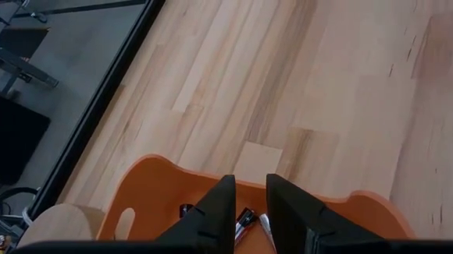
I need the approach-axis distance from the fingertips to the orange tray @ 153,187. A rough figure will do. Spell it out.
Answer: ten centimetres
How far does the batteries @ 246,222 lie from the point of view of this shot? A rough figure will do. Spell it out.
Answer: twenty-two centimetres
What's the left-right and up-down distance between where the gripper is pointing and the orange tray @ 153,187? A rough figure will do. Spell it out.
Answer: seven centimetres left, six centimetres down
